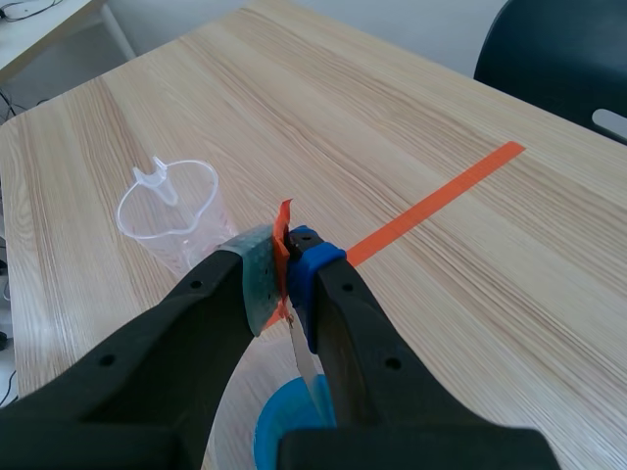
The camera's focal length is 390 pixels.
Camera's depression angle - 50°
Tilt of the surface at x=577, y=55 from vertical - 25°
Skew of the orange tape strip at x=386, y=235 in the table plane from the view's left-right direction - 32°
